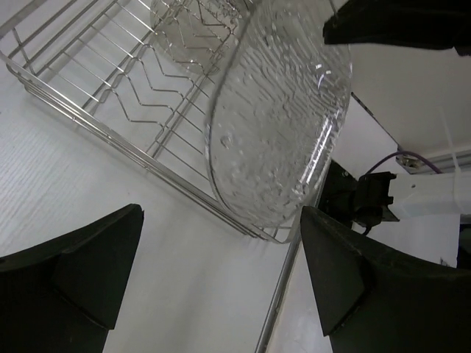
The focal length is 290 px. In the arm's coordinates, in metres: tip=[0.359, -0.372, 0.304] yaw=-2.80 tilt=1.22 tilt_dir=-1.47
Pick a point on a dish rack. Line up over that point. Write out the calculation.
Dish rack: at (85, 55)
Going straight down, the gripper lands at: (114, 239)
Offset right in the picture ~ -0.067 m
Offset up in the picture ~ 0.254 m
Picture right, in the arm's axes = (cos(yaw), sin(yaw)) = (cos(-2.80), sin(-2.80)) = (-0.942, -0.335)
Picture up, in the arm's axes = (-sin(yaw), cos(yaw)) = (0.335, -0.942)
Move = offset right * picture right + offset up * picture up = -0.067 * (-0.942, -0.335) + 0.254 * (0.335, -0.942) = (0.148, -0.217) m
Target = tip + move = (0.359, -0.372) + (0.148, -0.217) = (0.507, -0.589) m
Length of the move = sqrt(0.148**2 + (-0.217)**2) = 0.263 m
Lined up already (within 0.02 m)? 0.263 >= 0.02, so no
